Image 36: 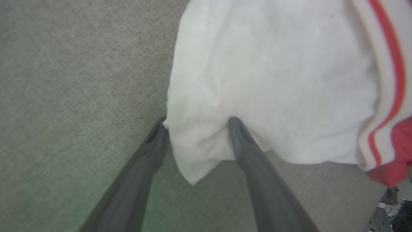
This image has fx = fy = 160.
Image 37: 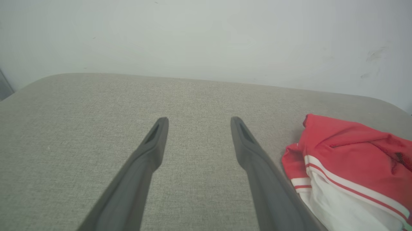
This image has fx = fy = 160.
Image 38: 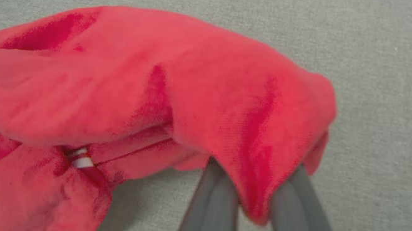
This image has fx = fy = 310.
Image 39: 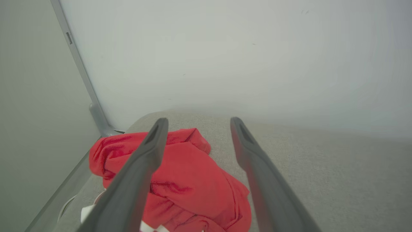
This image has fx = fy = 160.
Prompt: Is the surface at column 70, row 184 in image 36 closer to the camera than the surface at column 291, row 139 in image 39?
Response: Yes.

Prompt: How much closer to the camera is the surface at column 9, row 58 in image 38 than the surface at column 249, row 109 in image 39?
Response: 40.1 cm.

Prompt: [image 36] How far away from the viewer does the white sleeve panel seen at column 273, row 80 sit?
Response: 10.8 cm.

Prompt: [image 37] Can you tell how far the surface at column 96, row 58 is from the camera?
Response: 54.5 cm.

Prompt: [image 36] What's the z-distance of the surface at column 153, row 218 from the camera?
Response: 8.9 cm.

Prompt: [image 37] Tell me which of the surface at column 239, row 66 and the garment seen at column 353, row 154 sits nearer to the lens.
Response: The garment seen at column 353, row 154.

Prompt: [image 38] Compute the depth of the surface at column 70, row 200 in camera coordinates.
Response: 18.5 cm.

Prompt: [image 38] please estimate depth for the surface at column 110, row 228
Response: 22.2 cm.

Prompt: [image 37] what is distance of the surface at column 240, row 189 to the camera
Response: 19.2 cm.

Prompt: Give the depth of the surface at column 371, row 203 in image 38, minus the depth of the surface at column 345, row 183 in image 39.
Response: -6.9 cm.

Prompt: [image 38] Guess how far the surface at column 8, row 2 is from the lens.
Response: 33.7 cm.

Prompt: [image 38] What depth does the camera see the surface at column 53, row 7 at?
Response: 32.3 cm.

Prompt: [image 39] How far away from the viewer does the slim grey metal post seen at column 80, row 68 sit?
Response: 57.6 cm.

